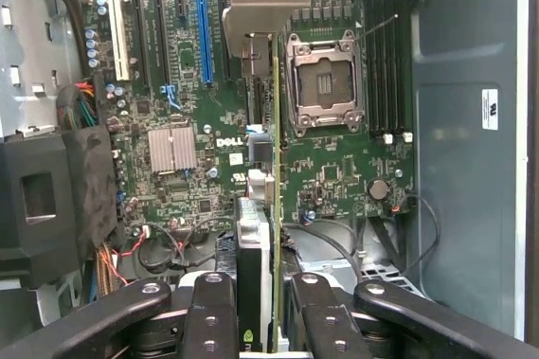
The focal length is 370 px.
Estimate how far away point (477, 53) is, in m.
0.283
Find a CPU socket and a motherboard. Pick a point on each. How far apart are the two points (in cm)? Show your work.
CPU socket: pixel (323, 77), depth ≈ 37.3 cm
Motherboard: pixel (188, 117), depth ≈ 37.2 cm
Offset in the image plane ≈ 14.1 cm
Depth offset = 37.3 - 37.2 = 0.1 cm
Straight-line distance = sqrt(offset in the image plane^2 + depth offset^2) = sqrt(14.1^2 + 0.1^2) = 14.1 cm
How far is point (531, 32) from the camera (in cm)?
23.0
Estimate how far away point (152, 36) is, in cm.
36.3
